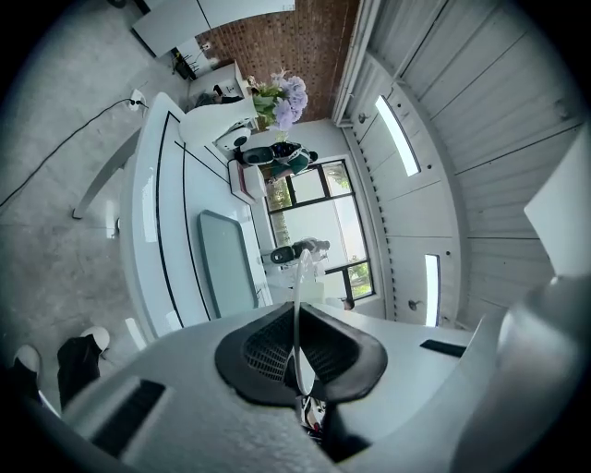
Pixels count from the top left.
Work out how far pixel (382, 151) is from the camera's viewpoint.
220.6 centimetres

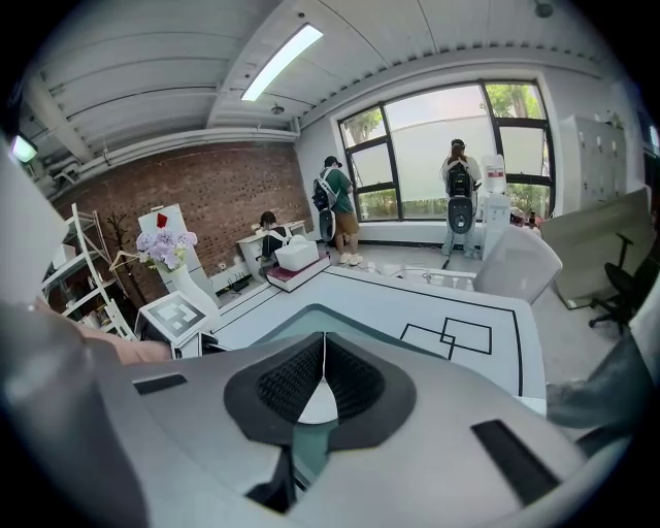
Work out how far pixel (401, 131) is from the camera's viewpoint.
205.2 centimetres

